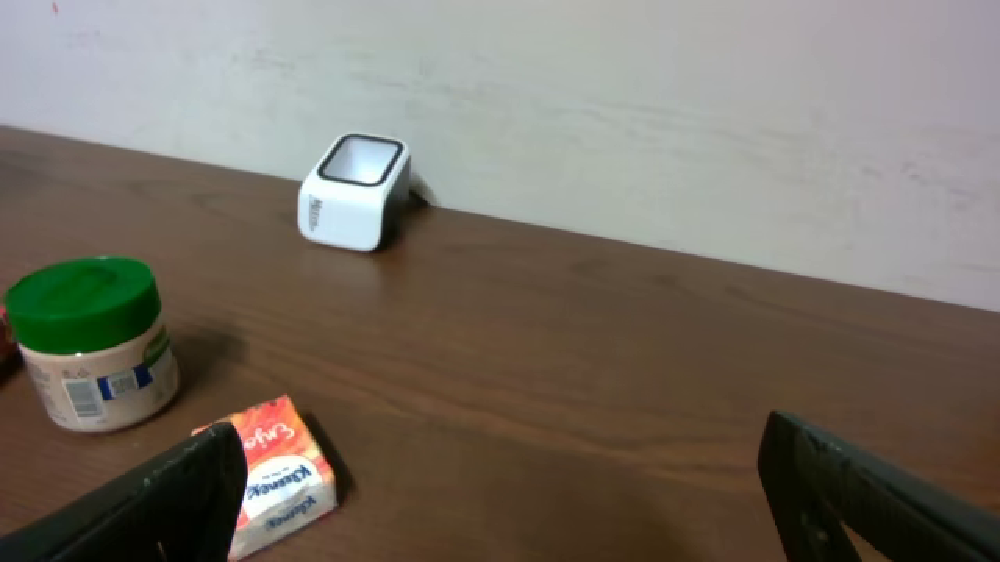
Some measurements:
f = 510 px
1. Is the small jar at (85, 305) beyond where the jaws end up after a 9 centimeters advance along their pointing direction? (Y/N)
Y.
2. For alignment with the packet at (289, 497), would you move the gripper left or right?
Left.
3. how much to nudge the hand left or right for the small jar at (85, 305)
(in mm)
Left 210 millimeters.
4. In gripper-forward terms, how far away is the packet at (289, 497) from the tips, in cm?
10 centimeters.
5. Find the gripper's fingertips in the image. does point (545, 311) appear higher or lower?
Higher.
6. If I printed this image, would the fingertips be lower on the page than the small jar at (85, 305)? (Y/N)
Y.
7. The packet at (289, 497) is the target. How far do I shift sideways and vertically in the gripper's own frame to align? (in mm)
Left 97 millimeters, down 121 millimeters.
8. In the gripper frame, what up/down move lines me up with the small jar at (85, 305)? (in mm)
Down 47 millimeters.
